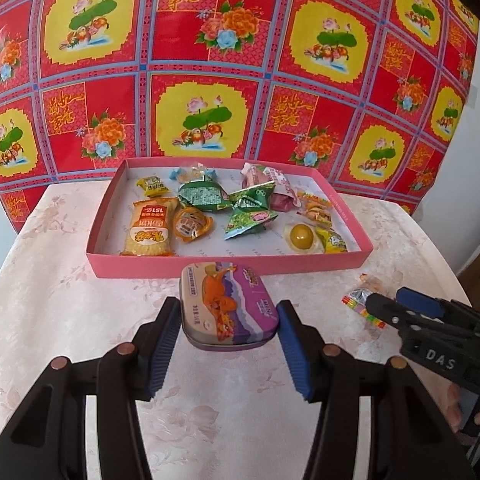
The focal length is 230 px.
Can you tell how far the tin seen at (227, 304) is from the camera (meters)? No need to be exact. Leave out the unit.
0.11
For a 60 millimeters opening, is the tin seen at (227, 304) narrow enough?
Yes.
